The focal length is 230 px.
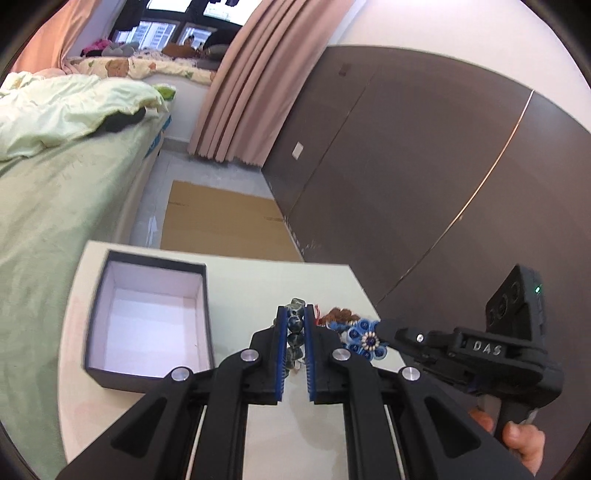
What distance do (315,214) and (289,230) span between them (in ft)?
0.789

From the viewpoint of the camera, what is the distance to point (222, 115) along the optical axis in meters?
1.254

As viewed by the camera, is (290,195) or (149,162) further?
(290,195)

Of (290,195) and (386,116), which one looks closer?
(386,116)

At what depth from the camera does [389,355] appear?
310 millimetres

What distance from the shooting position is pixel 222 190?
4.333ft

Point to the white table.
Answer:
(251, 281)

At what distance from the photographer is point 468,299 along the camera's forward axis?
19.46 inches

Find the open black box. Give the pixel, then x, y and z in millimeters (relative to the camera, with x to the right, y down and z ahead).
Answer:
(148, 318), at (-153, 68, 193)

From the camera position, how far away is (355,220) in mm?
907

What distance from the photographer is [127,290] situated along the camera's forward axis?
0.198 meters

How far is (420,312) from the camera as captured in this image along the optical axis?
626 millimetres

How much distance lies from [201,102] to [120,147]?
1167mm

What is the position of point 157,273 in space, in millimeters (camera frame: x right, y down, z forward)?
(-138, 20, 197)

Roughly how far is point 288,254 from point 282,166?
2.258 ft

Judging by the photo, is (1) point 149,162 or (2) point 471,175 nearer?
(2) point 471,175

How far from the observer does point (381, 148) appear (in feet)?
2.641

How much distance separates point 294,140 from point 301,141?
0.298 ft

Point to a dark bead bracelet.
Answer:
(296, 334)

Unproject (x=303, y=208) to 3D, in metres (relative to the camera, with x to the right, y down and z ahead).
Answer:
(0.042, -0.245, 1.225)
